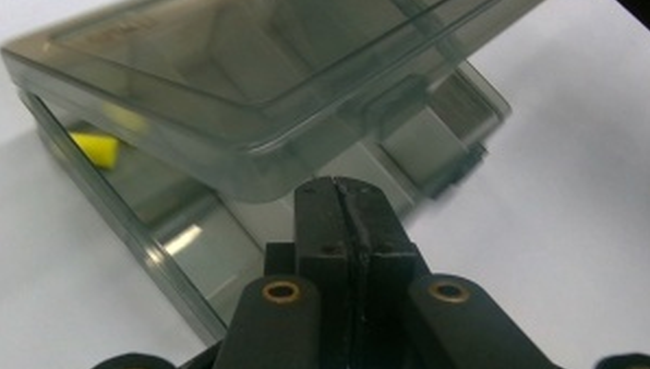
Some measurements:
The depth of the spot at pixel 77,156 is 16 cm.
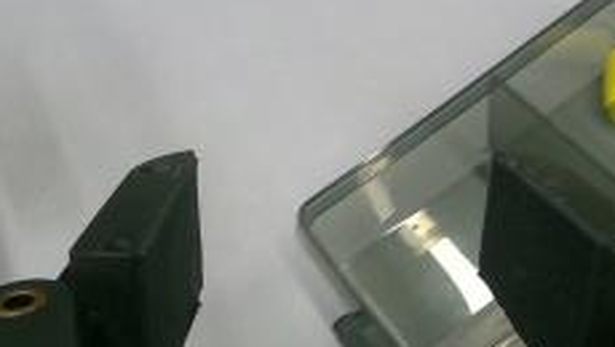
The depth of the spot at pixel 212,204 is 21 cm.
